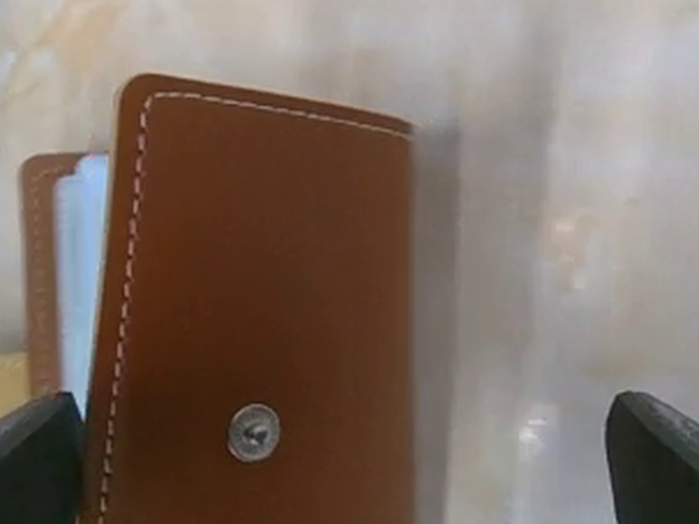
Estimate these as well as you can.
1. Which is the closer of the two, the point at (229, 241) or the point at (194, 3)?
Closer: the point at (229, 241)
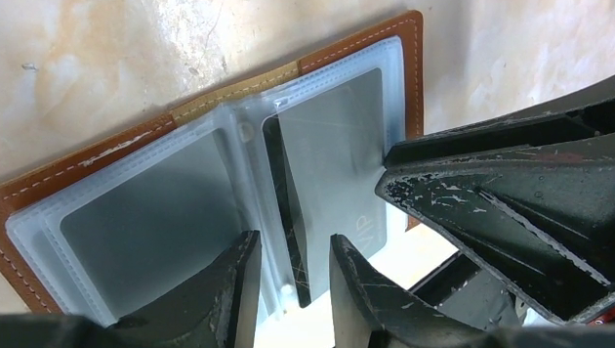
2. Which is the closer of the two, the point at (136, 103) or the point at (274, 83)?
Closer: the point at (136, 103)
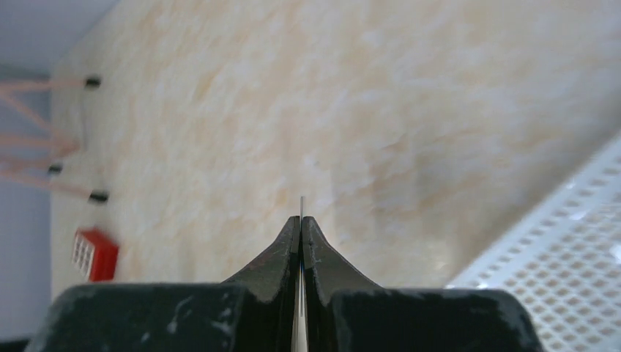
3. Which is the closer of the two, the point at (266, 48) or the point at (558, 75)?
Closer: the point at (558, 75)
